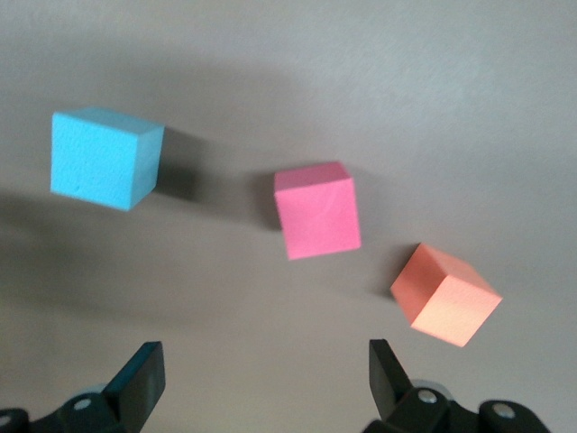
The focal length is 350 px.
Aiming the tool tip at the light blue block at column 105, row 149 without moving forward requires 11.9 cm to the left and 9.8 cm up.
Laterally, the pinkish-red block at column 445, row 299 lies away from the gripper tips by 14.6 cm to the right.
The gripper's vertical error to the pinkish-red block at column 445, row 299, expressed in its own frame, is 2.6 cm down.
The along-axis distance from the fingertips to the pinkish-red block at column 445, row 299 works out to 13.1 cm.
